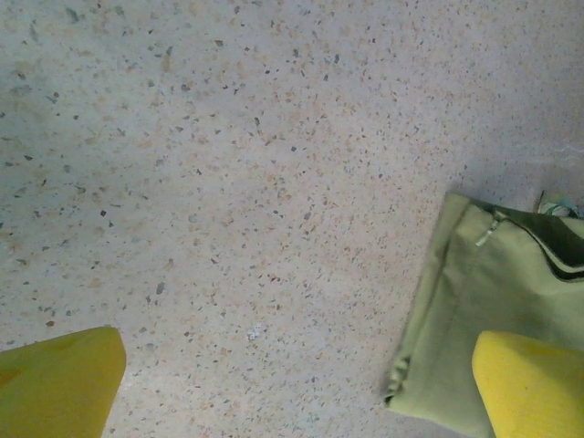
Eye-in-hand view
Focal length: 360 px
If I'm looking through this camera, how far away is the surface at [242, 408] (inches)?
Answer:
8.1 inches
Depth of the surface at [550, 406] from the viewer (inches)?
Answer:
2.6 inches
The surface at [477, 212] or the surface at [191, 157], which one's closer?
Answer:
The surface at [191, 157]
Check: the surface at [144, 376] nearer than 3.2 inches to camera? True or false?
Answer:
False
Can you estimate how far the surface at [477, 212] is from the surface at [146, 380] (inches)?
Answer:
10.7 inches
How far away does the surface at [495, 99] sit from the point where this was shot (inches)?
Answer:
11.7 inches
Based on this photo, what's the distance between the surface at [191, 157] and the surface at [495, 99] (inches)?
Answer:
10.6 inches
